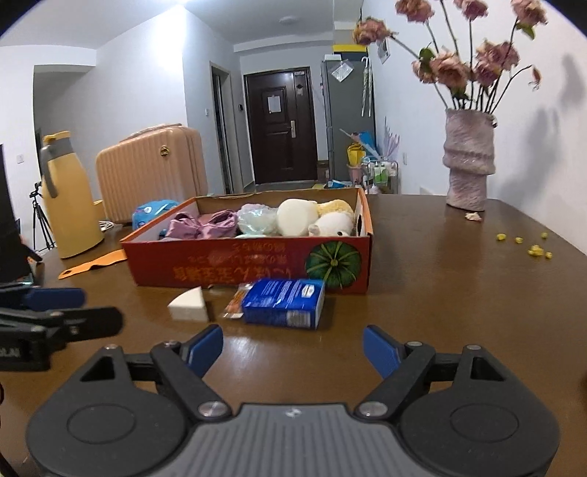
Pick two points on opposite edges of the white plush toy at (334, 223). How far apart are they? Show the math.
Real span ~ 6.1 cm
Endpoints: (311, 224), (353, 223)
Apparent span = sqrt((353 - 311)**2 + (224 - 223)**2) = 42 px
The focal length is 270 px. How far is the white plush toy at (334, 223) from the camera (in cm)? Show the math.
Distance from the camera = focal length * real span / apparent span = 270 * 6.1 / 42 = 39.2 cm
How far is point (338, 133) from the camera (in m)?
2.782
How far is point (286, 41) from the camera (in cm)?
338.4
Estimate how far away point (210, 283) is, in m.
0.324
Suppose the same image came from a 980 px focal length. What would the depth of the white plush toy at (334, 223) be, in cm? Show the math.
Distance from the camera = focal length * real span / apparent span = 980 * 6.1 / 42 = 142.3 cm
